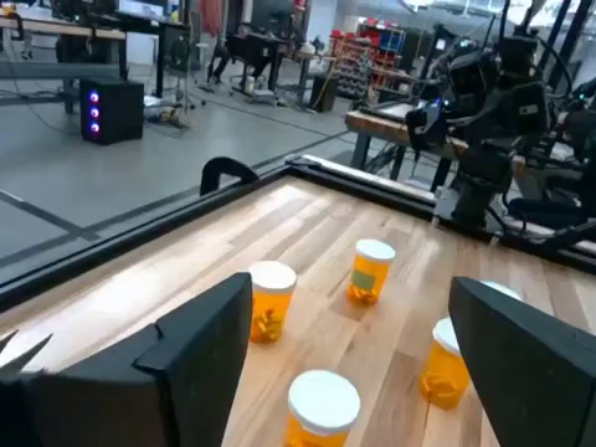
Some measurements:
Operator: Using depth, how far is the point at [235, 24] from the point at [155, 307], in cm? Leave out the unit.
Robot: 530.2
Operator: Using depth, how far is the point at [19, 319] from the point at [468, 133], in cm? Leave out the unit.
Robot: 53.0
Operator: Using depth, how far is the point at [431, 400] from the point at [293, 175], in cm? Leave out the unit.
Robot: 56.4
Operator: In terms of depth, which comes first from the camera: the point at [431, 400] or the point at [293, 175]?
Robot: point at [431, 400]
Operator: Depth reading at the point at [293, 56], in cm? Leave out the unit.
Robot: 520.1
